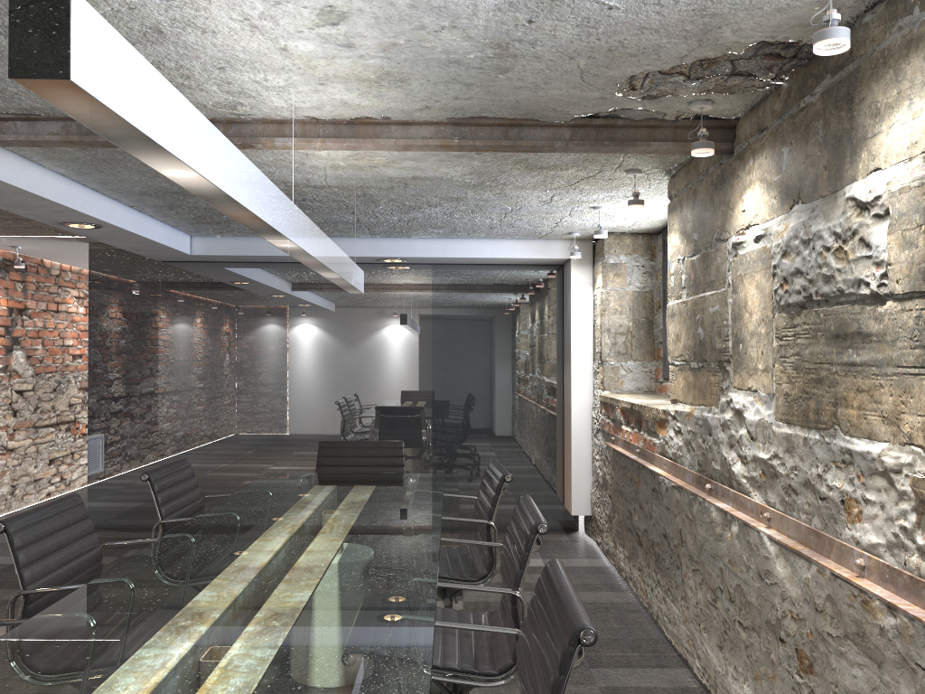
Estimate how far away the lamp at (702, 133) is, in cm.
266.3
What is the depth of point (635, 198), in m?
3.595
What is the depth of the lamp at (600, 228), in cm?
450.5
